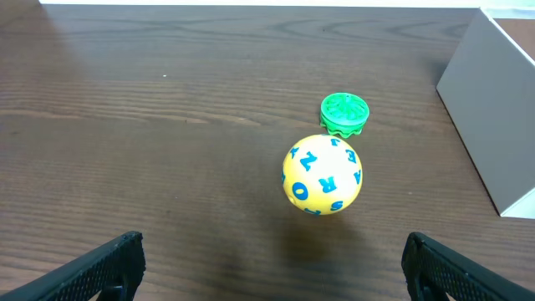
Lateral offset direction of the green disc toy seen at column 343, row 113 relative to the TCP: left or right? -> Confirmed: right.
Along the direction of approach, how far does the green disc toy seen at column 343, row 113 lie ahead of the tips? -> Around 210mm forward.
